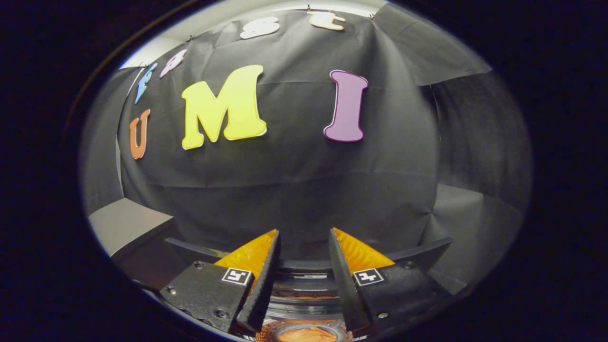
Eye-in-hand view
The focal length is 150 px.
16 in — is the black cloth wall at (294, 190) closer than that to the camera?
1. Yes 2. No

2.

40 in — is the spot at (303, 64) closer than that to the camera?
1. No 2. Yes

2.

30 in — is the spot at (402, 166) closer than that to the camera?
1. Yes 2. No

1.

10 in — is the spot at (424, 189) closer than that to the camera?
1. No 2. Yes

1.

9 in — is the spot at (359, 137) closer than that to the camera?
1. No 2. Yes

1.

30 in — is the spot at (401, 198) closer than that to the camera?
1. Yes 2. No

1.

